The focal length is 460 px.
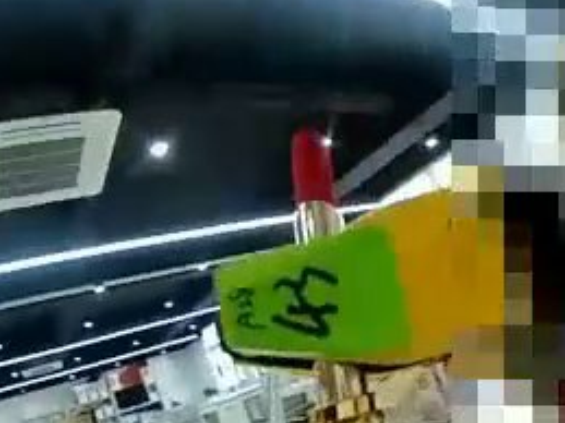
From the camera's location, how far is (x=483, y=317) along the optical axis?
0.063 meters

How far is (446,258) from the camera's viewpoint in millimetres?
66

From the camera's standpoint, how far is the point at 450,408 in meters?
0.755

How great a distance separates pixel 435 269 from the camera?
66 millimetres

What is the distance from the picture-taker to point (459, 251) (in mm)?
65

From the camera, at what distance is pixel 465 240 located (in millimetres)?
65

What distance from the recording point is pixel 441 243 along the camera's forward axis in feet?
0.217
